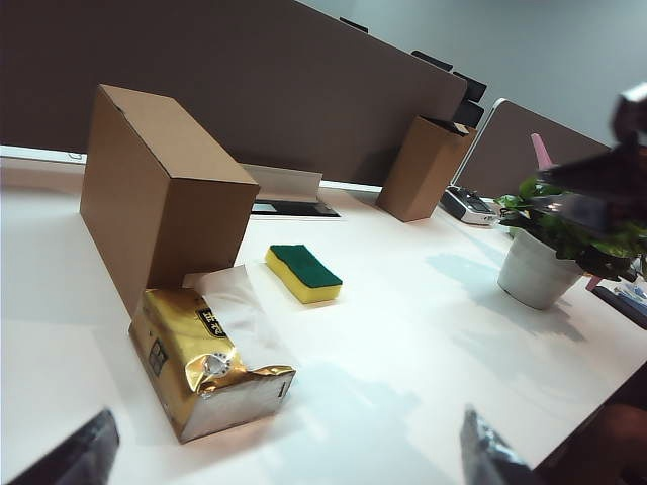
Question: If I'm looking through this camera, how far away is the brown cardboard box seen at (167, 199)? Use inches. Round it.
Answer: 16 in.

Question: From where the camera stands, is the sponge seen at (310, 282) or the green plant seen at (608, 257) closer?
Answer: The sponge.

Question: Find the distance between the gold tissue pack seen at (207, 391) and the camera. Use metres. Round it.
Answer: 0.36 m.

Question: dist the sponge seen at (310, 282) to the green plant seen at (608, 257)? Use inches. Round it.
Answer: 22 in.

